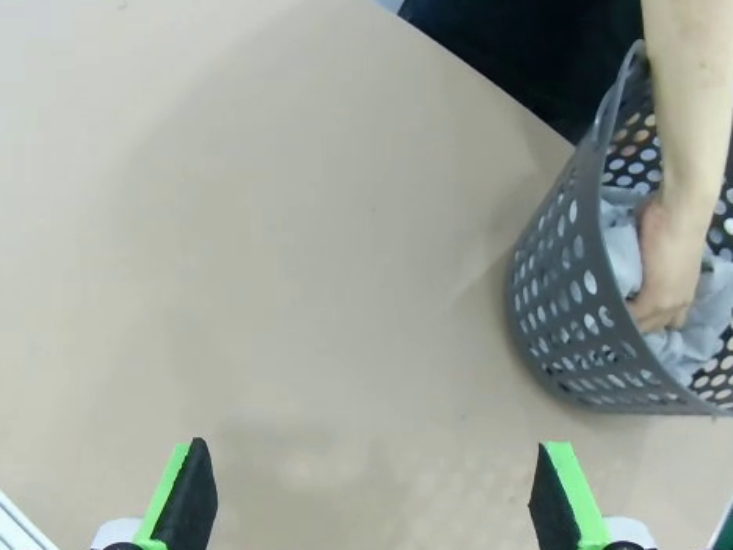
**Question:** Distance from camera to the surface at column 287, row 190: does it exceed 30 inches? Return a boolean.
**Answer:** False

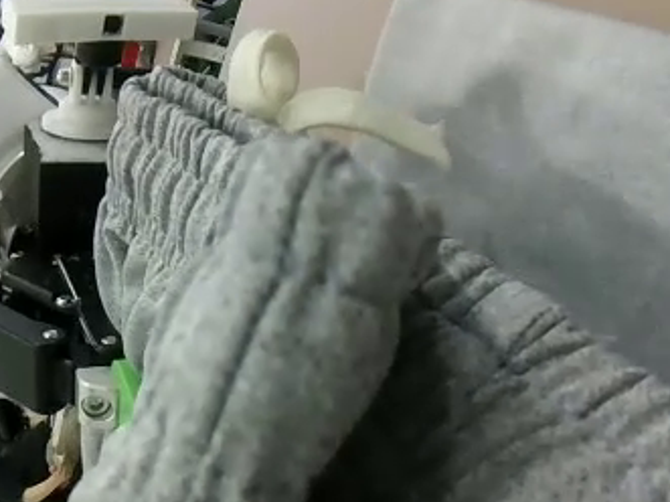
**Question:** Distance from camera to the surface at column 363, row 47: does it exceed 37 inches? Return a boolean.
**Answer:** False

